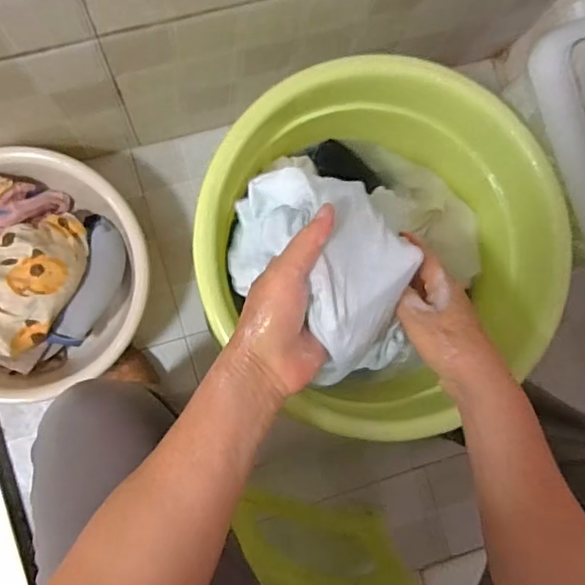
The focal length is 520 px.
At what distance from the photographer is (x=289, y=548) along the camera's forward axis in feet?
2.425

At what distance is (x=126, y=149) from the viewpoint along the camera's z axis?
0.754m

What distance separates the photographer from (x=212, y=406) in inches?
12.84

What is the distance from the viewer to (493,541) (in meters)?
0.355

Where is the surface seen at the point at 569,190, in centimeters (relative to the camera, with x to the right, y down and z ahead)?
(26.9, -9.9, 53.8)

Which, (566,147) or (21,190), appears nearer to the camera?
(566,147)

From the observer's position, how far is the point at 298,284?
0.337 meters

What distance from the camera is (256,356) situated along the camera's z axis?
13.22 inches

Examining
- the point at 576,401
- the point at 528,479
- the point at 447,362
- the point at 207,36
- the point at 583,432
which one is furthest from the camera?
the point at 576,401

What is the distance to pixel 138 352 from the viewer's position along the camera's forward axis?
747 millimetres

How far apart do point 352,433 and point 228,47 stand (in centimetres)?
44.1

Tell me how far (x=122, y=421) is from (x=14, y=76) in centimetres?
38.3

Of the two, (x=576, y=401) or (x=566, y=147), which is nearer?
(x=566, y=147)

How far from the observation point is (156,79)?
2.013 ft

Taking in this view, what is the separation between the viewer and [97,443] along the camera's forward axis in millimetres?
348

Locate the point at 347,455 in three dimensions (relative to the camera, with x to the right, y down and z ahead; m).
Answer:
(0.081, 0.249, 0.791)

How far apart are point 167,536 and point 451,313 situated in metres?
0.260

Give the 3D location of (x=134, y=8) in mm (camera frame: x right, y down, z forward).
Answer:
(-147, -260, 487)

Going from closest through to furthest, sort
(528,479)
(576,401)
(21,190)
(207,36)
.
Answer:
(528,479) < (207,36) < (21,190) < (576,401)

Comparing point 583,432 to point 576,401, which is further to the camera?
point 576,401

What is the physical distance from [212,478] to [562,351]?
74.9 cm

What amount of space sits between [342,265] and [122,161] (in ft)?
1.813

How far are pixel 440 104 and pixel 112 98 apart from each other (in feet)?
1.229
